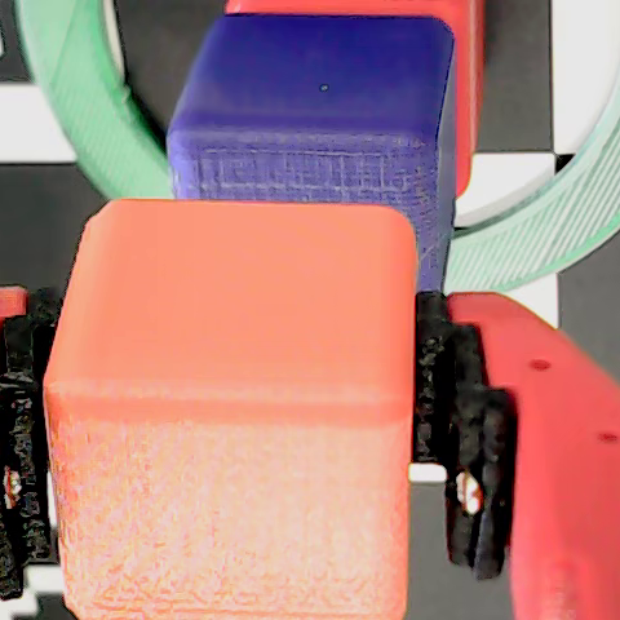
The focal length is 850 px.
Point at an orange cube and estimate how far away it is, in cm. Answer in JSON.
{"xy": [229, 384], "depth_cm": 9.8}
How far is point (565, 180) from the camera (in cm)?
22.3
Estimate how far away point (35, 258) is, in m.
0.259
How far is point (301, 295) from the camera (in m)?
0.108
